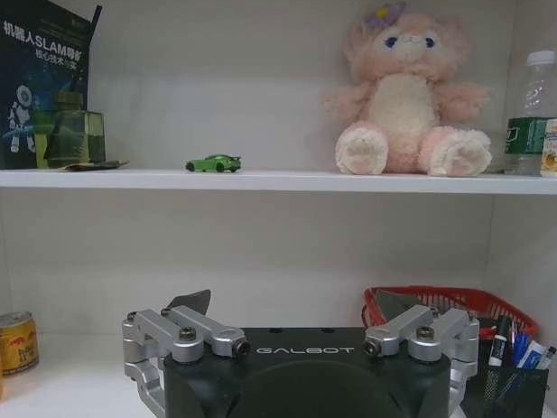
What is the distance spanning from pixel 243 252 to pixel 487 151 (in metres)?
0.444

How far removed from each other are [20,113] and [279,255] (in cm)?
48.0

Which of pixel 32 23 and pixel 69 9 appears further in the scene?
pixel 69 9

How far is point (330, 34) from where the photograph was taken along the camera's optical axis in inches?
24.94

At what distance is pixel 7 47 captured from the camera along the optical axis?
48.6cm

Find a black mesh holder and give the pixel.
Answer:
(513, 396)

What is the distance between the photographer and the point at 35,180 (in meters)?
0.437

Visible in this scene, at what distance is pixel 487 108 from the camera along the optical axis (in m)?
0.654

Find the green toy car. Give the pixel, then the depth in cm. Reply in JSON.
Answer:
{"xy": [214, 162], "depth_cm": 49.0}

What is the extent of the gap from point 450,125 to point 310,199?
26.6 centimetres

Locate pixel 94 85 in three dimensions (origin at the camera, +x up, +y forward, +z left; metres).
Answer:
(0.227, 0.649, 0.339)

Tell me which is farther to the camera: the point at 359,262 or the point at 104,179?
the point at 359,262

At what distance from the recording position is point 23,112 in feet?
1.691

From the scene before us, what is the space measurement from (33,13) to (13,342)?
0.516 meters

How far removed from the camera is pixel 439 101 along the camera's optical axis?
546 mm

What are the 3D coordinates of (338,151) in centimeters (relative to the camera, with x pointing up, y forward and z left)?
(7.9, 48.6, -8.2)

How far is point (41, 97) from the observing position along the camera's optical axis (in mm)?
548

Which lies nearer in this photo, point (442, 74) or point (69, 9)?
point (442, 74)

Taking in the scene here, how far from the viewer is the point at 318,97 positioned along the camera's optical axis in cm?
65.0
